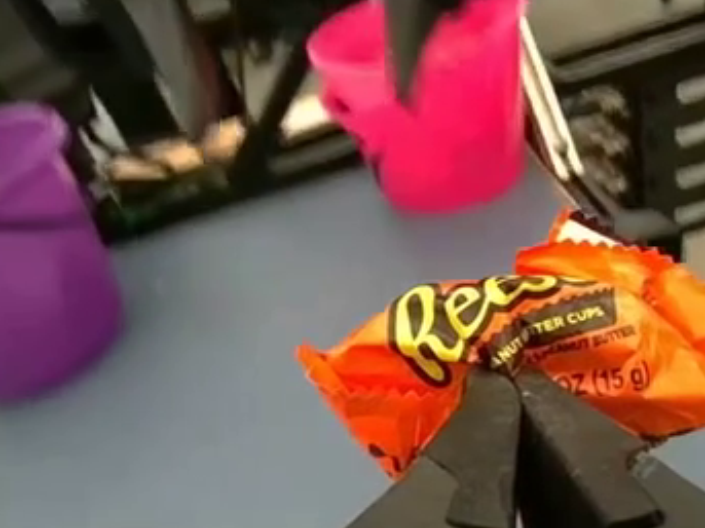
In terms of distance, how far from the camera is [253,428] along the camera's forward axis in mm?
358

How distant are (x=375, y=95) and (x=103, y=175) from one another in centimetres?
28.9

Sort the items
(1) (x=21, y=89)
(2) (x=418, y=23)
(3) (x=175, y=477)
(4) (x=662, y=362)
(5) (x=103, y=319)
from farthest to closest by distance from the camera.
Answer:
(1) (x=21, y=89)
(5) (x=103, y=319)
(3) (x=175, y=477)
(2) (x=418, y=23)
(4) (x=662, y=362)

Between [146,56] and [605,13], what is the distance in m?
2.757

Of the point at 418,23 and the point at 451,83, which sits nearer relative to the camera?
the point at 418,23

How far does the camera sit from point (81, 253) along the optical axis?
42.1 centimetres

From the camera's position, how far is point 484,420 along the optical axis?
8.2cm

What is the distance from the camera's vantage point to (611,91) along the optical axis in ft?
1.799

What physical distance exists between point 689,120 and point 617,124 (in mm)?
62

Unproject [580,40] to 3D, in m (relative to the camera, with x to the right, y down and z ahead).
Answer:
(0.205, -0.201, 0.581)

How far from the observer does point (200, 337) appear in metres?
0.437

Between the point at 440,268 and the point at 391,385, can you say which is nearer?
the point at 391,385

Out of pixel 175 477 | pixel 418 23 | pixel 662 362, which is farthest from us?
pixel 175 477

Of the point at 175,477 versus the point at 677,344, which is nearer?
the point at 677,344

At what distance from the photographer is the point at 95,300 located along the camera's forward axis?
17.17 inches

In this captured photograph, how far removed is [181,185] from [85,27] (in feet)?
1.040

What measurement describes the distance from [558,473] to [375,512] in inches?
0.92

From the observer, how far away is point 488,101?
418mm

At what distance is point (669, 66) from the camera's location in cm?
52.7

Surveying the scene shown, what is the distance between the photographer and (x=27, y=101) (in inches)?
19.80

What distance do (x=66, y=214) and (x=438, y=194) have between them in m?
0.226

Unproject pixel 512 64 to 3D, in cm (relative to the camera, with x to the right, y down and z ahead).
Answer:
(10.3, -12.7, 41.9)

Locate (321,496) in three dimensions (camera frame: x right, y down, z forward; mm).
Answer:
(-13, 107, 309)
